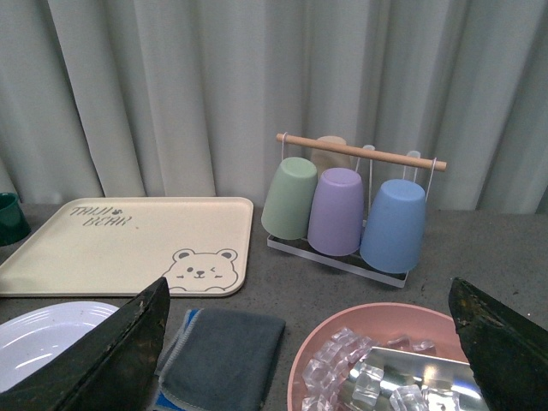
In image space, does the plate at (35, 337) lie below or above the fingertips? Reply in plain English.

In the frame, the plate at (35, 337) is below the fingertips.

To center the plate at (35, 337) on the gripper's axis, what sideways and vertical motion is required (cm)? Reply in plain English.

The sideways and vertical offset from the gripper's axis to the plate at (35, 337) is 29.0 cm to the left and 26.0 cm down.

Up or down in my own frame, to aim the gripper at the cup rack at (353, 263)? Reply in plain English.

In the gripper's frame, pointing straight at the cup rack at (353, 263) requires the gripper to move down.

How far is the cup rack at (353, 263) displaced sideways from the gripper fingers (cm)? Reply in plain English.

The side-to-side move that centers the gripper on the cup rack at (353, 263) is 11.0 cm to the right.

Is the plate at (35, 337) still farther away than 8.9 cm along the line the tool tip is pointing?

Yep.

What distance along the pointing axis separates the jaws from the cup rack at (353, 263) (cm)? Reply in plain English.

The remaining forward travel before the fingers are even with the cup rack at (353, 263) is 33.0 cm.

